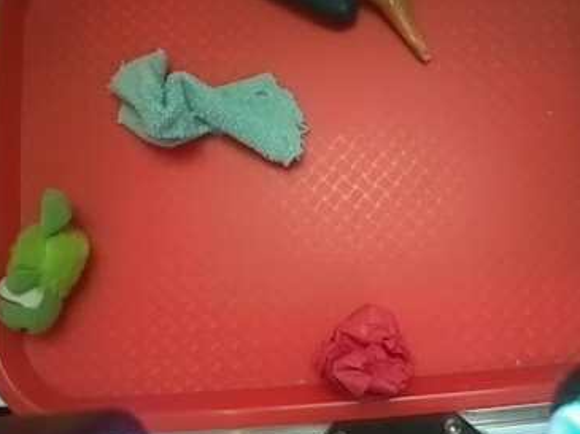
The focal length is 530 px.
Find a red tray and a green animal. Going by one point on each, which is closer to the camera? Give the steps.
Red tray: at (472, 194), depth ≈ 29.3 cm
Green animal: at (51, 250), depth ≈ 25.5 cm
Comparison: 25.5 < 29.3
Closer to the camera: green animal
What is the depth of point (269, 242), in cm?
28.7
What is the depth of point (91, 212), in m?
0.287
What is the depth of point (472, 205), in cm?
29.2
